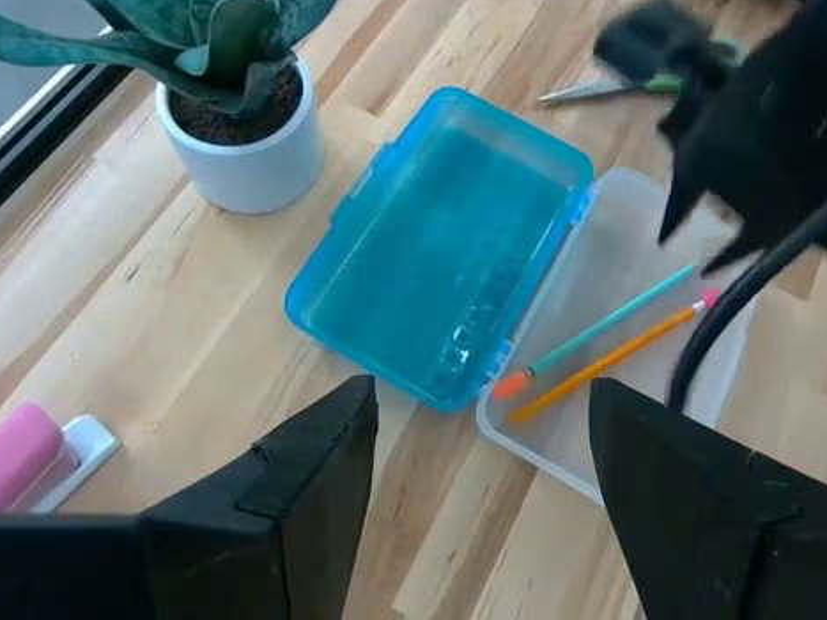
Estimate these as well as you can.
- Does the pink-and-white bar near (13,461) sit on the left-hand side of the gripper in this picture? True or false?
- True
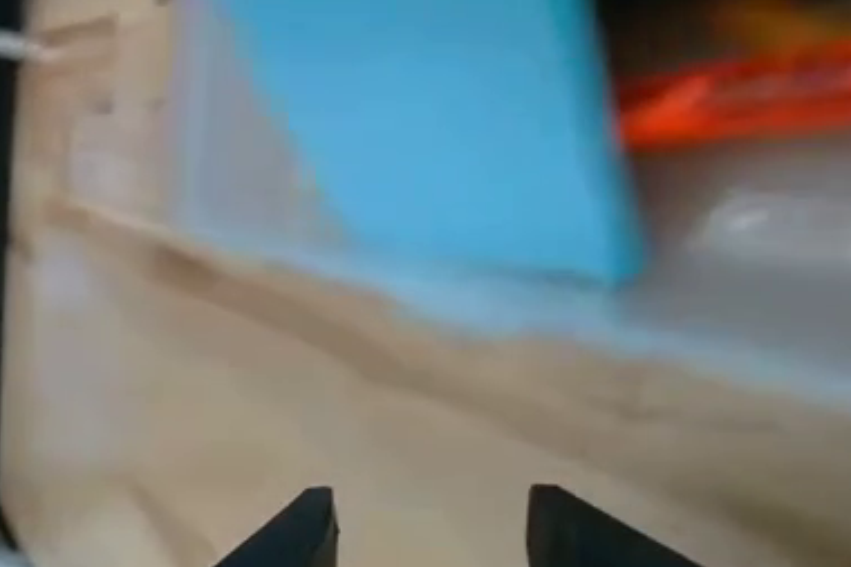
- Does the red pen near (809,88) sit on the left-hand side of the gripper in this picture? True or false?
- False
